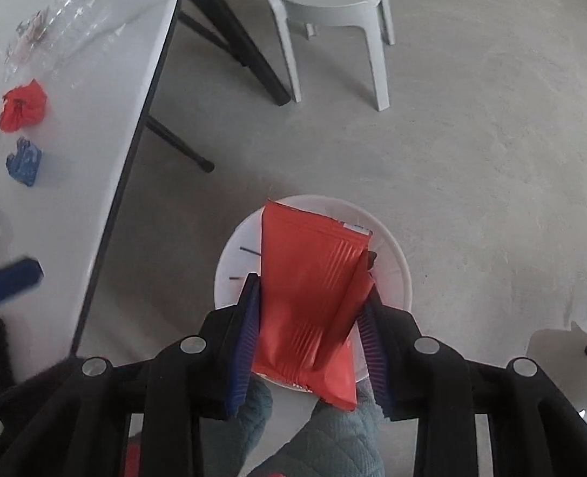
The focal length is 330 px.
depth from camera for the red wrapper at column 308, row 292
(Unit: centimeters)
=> The red wrapper at column 308, row 292 sits about 11.1 cm away.
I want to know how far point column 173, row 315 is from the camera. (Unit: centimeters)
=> About 101.9 cm.
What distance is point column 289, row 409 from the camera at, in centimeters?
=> Somewhere near 89.3 cm.
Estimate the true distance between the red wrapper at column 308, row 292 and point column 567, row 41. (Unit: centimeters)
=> 146.8 cm or so.
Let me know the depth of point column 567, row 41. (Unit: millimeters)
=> That's 784 mm.
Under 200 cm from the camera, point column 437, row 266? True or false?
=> true
